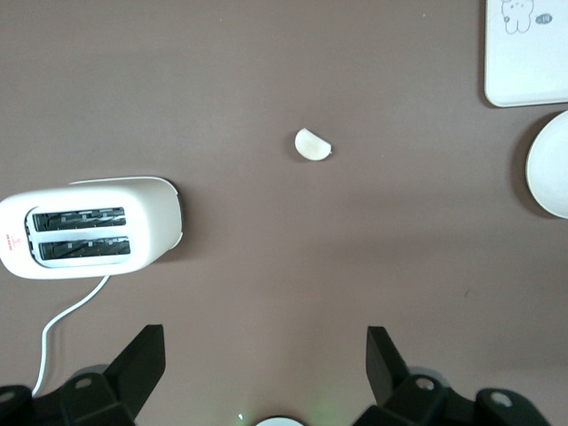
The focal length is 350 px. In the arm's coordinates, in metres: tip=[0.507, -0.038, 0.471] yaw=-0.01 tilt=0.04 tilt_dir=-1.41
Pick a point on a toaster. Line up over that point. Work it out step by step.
Toaster: at (90, 226)
Where the gripper would land: (279, 217)
Gap right in the picture ≈ -0.264 m
Gap up in the picture ≈ 0.013 m (measured in the arm's xy plane; from this camera angle, the point appears below the landing spot)
Picture right, in the arm's axes = (cos(yaw), sin(yaw)) = (cos(-0.01), sin(-0.01)) = (1.000, -0.010)
Picture up, in the arm's axes = (-sin(yaw), cos(yaw)) = (0.010, 1.000)
Move = gap right × picture right + gap up × picture up = -0.264 × (1.000, -0.010) + 0.013 × (0.010, 1.000) = (-0.264, 0.016) m
New position = tip + move = (0.507, -0.038) + (-0.264, 0.016) = (0.243, -0.022) m
Length of the move = √((-0.264)² + 0.016²) = 0.264 m
Lined up to begin with (within 0.02 m)? 0.264 ≥ 0.02, so no
